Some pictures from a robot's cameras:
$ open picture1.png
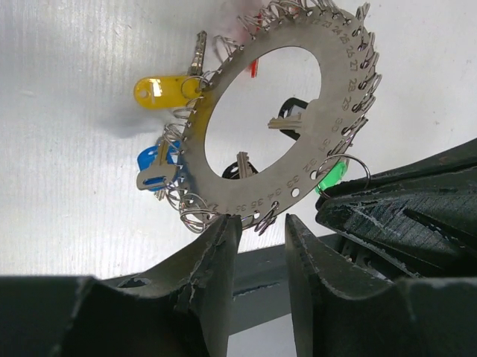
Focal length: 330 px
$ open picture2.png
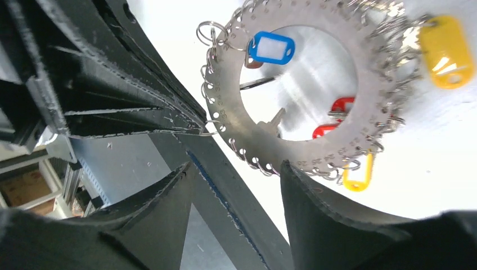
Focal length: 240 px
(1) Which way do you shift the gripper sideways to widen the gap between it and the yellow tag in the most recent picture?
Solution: left
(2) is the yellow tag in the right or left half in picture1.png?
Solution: left
